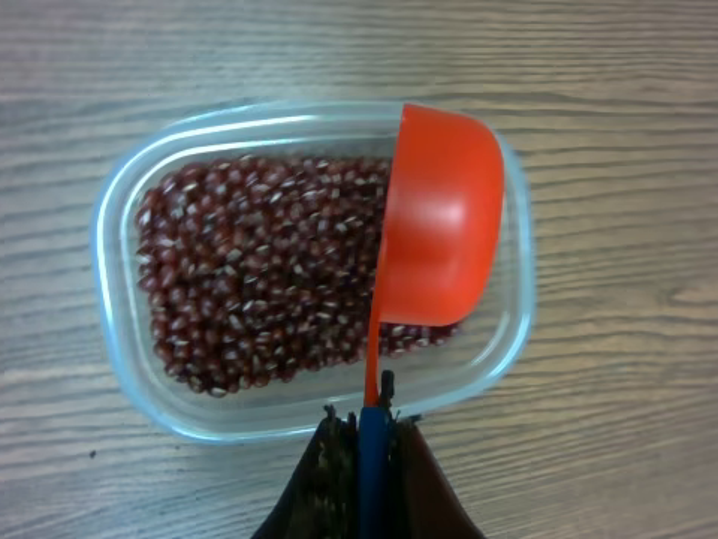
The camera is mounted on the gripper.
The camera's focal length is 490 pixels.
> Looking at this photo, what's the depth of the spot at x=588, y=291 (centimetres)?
Depth: 28.1 cm.
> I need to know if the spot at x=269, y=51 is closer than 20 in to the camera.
yes
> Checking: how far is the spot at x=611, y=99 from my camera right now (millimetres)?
270 mm, roughly.
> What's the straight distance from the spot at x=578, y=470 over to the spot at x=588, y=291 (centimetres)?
About 11.3 cm apart.
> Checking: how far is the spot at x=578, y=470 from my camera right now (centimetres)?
Roughly 29.3 cm.
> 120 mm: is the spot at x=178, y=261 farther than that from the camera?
yes
